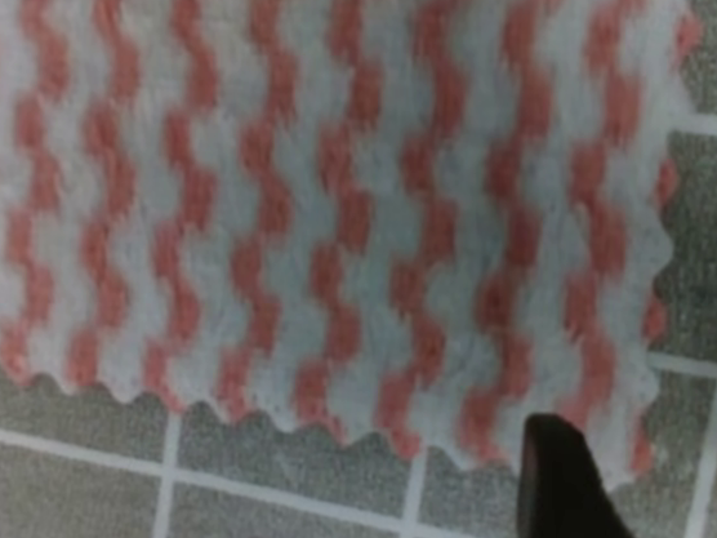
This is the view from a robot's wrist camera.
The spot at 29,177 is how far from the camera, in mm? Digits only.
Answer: 153
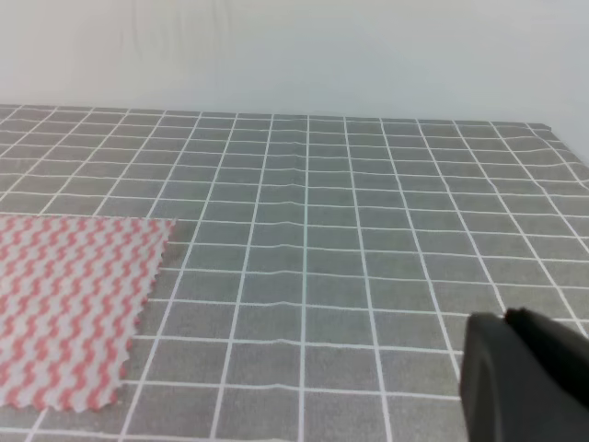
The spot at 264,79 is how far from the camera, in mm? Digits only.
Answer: 566
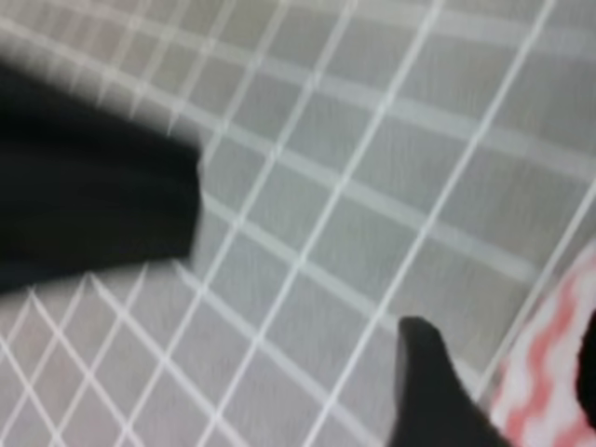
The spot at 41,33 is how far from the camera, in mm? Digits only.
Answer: 480
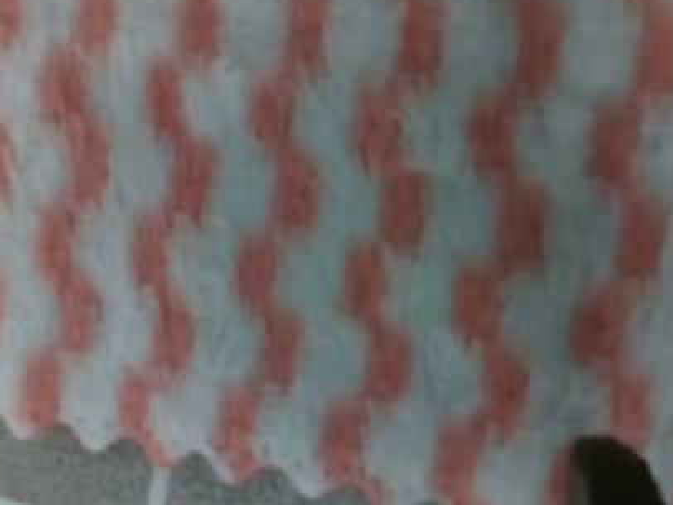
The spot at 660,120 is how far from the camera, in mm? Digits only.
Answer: 122
